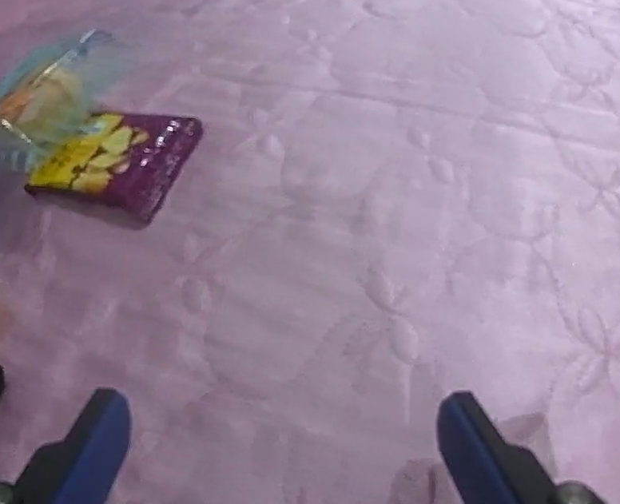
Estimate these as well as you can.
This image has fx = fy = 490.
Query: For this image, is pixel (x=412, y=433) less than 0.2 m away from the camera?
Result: Yes.
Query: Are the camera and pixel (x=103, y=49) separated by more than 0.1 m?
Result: Yes.
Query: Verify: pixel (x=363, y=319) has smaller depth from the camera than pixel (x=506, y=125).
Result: Yes.
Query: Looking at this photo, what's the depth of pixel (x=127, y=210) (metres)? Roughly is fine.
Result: 0.18
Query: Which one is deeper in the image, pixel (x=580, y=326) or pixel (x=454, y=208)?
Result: pixel (x=454, y=208)
